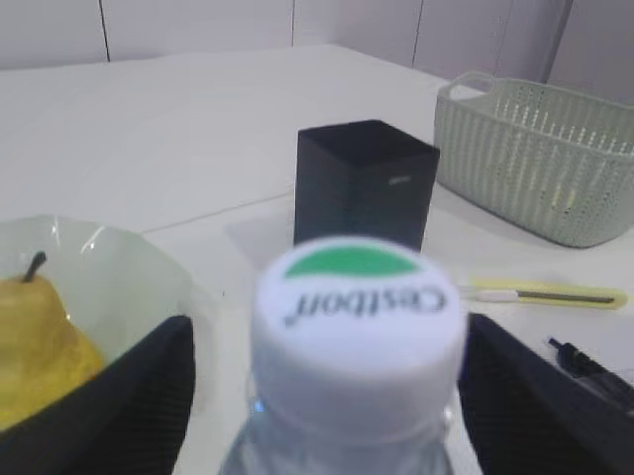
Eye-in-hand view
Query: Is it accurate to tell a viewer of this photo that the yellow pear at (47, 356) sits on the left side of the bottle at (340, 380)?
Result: yes
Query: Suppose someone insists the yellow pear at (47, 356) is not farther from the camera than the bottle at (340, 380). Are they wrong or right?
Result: wrong
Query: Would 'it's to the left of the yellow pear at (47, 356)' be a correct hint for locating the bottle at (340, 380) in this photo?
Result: no
